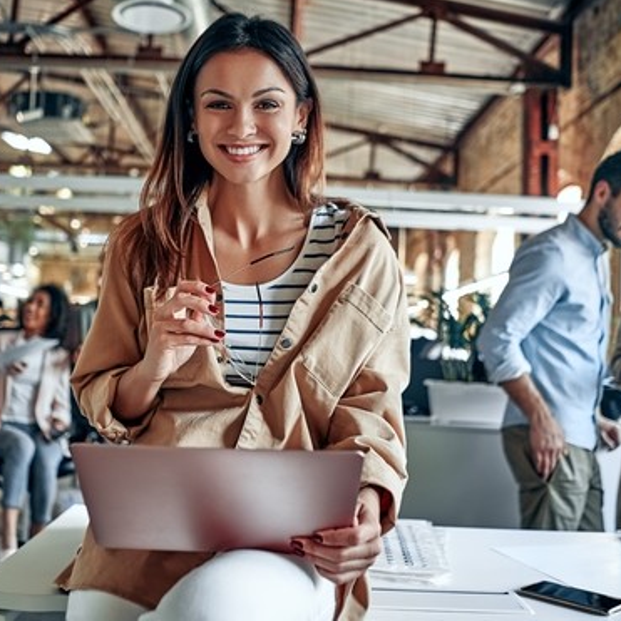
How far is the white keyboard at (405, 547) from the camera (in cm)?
136.8
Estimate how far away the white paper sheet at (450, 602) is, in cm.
116.1
